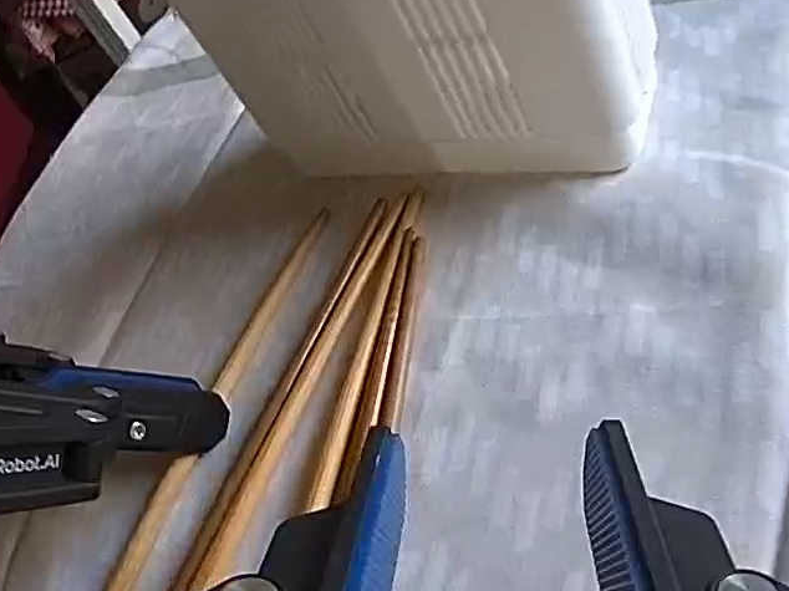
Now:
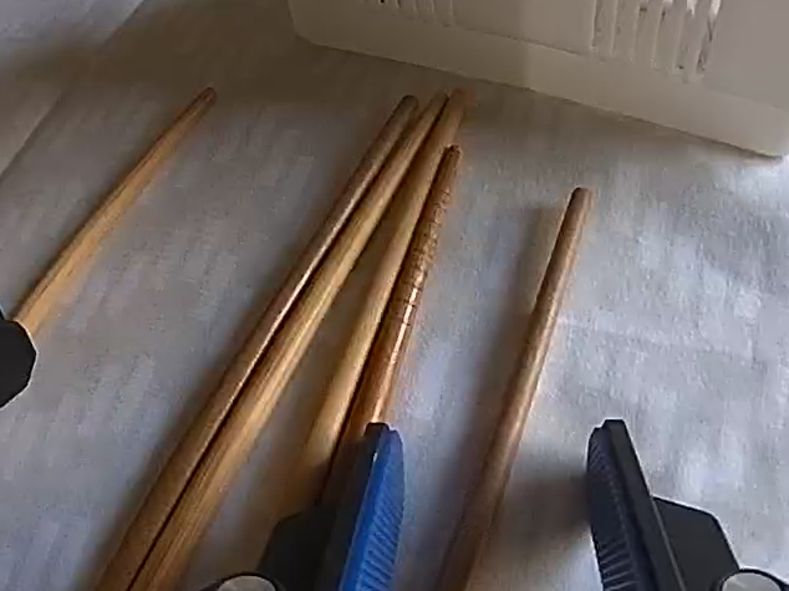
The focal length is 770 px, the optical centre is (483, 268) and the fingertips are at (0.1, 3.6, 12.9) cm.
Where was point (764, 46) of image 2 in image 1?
[560, 101]
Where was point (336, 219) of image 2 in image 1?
[335, 293]
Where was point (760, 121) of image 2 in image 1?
[592, 149]
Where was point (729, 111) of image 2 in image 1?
[567, 149]
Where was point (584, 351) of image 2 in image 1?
[479, 333]
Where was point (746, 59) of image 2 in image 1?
[552, 113]
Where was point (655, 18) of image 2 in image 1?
[485, 107]
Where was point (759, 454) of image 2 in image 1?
[597, 375]
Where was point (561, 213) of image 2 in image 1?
[468, 249]
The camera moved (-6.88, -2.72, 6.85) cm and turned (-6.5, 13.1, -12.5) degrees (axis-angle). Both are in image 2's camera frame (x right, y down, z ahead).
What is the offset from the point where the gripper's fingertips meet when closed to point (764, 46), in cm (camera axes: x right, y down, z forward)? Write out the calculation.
Match in image 1: (560, 101)
Lens distortion: large, but it has little effect on this depth
Without the rotation = (560, 101) rotated by (6.5, -13.1, 12.5) degrees = (429, 10)
Disparity in x = 429 - 764 = -335 px
Pixels from centre = 429 - 483 = -54 px
Depth = (focal length * move right - pixels from centre * move ahead) / disparity = (770 * (-6.88) - (-54) * 6.85) / (-335) = (-5297.6 - (-369.9)) / (-335) = -4927.7 / (-335) = 14.7 cm
Right of the camera: about 5.8 cm
Down from the camera: about -4.6 cm
From the fingertips = (right, down, depth) - fingertips = (5.8, -4.6, 14.7) - (0.1, 3.6, 12.9) = (5.7, -8.2, 1.8) cm
Between the fingers? no
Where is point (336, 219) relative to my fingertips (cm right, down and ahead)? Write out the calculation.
Match in image 1: (335, 293)
Lens distortion: small
Without the rotation = (335, 293) rotated by (6.5, -13.1, 12.5) degrees = (148, 149)
Disparity in x = 148 - 336 = -188 px
Pixels from centre = 148 - 483 = -335 px
Depth = (focal length * move right - pixels from centre * move ahead) / disparity = (770 * (-6.88) - (-335) * 6.85) / (-188) = (-5297.6 - (-2294.75)) / (-188) = -3002.85 / (-188) = 16.0 cm
Right of the camera = (x - centre x) * depth / focal length = (336 - 483) * 16.0 / 770 = -3.1 cm
Down from the camera = (y - centre y) * depth / focal length = (219 - 268) * 16.0 / 770 = -1.0 cm
From the fingertips = (right, down, depth) - fingertips = (-3.1, -1.0, 16.0) - (0.1, 3.6, 12.9) = (-3.2, -4.6, 3.1) cm
Between the fingers? no
